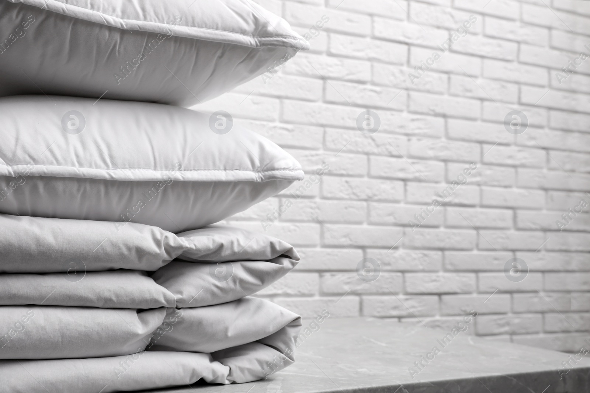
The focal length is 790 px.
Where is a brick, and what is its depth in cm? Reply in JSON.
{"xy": [284, 87], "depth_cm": 184.4}
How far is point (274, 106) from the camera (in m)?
1.836
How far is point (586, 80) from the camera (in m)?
2.172
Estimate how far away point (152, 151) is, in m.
1.151
